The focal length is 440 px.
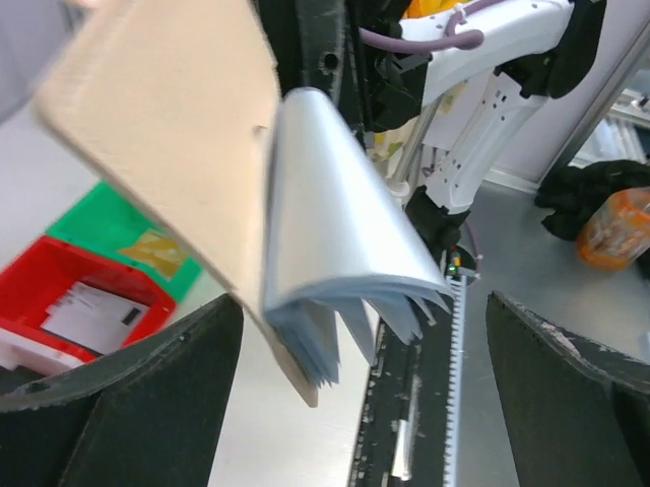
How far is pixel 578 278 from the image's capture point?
2.511 ft

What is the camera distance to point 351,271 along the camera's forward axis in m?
0.116

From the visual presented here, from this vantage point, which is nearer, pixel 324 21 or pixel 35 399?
pixel 35 399

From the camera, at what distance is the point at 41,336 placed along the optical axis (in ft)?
1.655

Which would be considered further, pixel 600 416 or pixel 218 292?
pixel 218 292

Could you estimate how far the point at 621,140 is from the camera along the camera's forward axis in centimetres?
108.8

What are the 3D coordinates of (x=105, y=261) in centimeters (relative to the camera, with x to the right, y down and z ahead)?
(-27.0, 2.2, 57.1)

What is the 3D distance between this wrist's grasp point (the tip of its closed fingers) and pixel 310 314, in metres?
0.021

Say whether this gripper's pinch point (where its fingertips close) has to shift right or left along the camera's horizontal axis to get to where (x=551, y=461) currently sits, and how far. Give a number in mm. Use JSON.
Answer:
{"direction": "right", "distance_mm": 36}

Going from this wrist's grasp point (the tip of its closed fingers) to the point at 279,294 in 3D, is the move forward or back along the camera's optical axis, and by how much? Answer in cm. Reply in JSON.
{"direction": "back", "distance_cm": 2.6}

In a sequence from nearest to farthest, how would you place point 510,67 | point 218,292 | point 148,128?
point 148,128 → point 510,67 → point 218,292

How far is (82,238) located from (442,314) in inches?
21.14

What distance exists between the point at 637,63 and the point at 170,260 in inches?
32.51

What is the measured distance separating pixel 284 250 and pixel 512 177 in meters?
0.899

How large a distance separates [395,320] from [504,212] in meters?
0.787

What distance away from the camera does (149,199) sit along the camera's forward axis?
9.1 centimetres

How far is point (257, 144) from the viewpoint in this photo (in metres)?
0.146

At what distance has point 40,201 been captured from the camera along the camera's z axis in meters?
0.716

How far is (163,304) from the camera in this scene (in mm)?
589

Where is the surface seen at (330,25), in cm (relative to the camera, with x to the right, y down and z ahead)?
(0.3, -9.9, 20.0)

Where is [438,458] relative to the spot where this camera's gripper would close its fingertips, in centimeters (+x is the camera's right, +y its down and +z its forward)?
(13.1, 25.4, 39.4)

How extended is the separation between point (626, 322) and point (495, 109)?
0.486 m

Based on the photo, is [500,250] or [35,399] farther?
[500,250]

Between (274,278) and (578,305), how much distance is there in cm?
76.2

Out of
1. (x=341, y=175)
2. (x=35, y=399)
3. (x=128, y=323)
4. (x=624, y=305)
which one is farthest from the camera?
(x=624, y=305)

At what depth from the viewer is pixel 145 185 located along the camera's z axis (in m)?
0.091

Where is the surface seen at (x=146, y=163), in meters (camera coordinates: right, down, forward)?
(-0.036, -0.016, 0.092)
